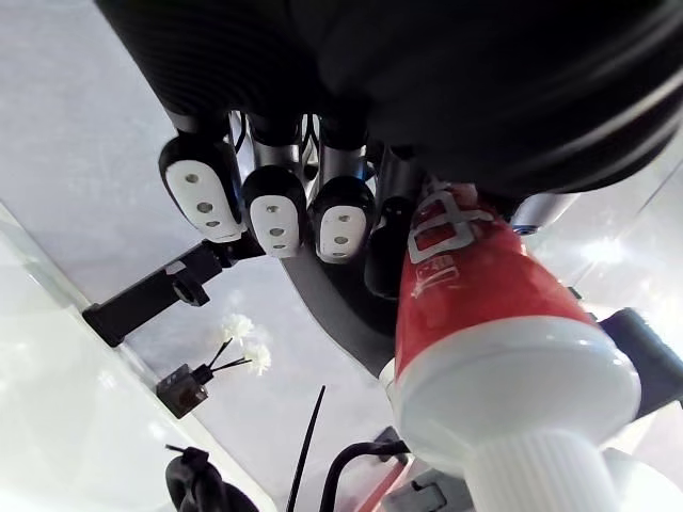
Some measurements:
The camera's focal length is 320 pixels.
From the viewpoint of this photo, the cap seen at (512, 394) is 64 mm away.
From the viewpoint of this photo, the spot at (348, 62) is 60 mm away.
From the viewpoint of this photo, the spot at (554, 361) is 62 mm away.
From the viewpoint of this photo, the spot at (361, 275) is 159 mm away.
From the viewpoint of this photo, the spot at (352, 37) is 55 mm away.
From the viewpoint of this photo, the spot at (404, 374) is 73 mm away.
